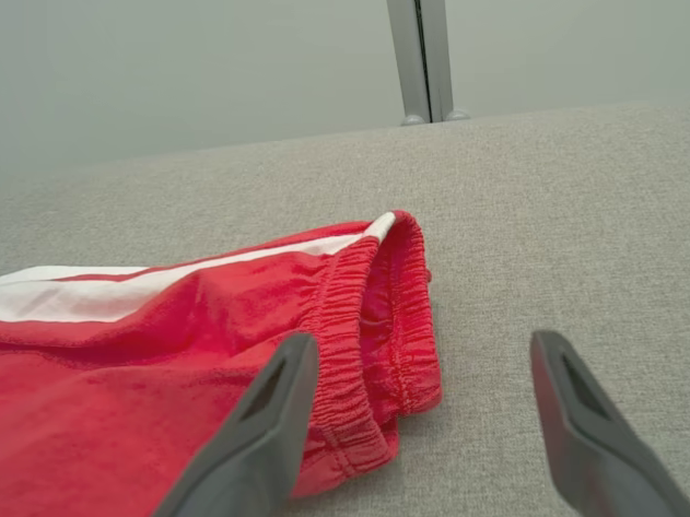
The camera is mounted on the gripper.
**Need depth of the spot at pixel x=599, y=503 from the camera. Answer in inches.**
2.7 inches

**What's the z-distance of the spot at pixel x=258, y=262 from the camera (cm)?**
23.2 centimetres

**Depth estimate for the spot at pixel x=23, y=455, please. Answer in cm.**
21.4 centimetres

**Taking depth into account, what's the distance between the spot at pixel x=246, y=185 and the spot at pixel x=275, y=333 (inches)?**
9.2 inches

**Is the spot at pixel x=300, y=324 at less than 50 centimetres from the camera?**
yes

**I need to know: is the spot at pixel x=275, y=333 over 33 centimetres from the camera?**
no

